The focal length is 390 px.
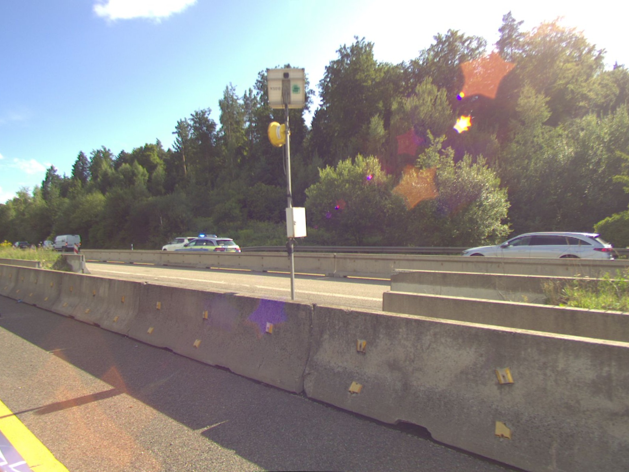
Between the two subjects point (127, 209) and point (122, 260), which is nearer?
point (122, 260)

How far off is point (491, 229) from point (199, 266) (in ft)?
64.5

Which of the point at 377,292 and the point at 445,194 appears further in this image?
the point at 445,194

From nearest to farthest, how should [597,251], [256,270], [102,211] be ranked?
[597,251] → [256,270] → [102,211]

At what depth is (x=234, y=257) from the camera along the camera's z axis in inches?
679

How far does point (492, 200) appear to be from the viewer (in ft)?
81.5

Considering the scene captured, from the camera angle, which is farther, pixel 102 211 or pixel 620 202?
pixel 102 211

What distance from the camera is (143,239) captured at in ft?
176

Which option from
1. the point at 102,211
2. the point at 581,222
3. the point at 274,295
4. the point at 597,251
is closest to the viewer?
the point at 274,295

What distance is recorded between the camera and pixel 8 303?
9580 mm

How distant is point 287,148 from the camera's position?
5568 mm

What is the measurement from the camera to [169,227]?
51058 millimetres

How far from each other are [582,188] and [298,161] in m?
42.4

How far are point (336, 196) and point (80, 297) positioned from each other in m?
23.1

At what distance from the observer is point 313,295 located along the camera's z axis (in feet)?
30.7

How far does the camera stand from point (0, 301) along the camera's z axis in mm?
9914

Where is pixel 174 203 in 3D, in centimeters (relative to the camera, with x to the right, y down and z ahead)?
(-1922, -428, 5301)

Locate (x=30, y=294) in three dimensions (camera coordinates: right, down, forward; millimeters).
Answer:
(-6948, 1379, 9299)

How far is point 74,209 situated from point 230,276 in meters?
66.5

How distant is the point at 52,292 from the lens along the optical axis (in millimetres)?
8400

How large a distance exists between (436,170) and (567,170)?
59.6ft

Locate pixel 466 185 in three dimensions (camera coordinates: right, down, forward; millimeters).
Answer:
(9482, -3074, 25106)

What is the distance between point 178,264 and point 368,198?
49.6ft
